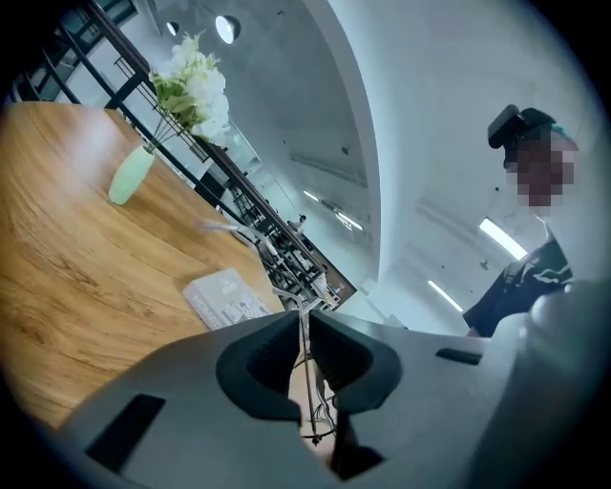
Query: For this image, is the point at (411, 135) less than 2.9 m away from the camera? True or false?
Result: true
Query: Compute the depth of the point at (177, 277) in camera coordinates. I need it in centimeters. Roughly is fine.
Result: 22 cm
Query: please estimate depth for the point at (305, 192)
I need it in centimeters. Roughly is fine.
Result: 520 cm
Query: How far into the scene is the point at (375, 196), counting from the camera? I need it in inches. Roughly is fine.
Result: 67 in
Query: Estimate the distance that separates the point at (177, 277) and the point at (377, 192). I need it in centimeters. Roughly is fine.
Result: 195 cm
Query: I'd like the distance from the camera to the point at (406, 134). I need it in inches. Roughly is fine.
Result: 48 in
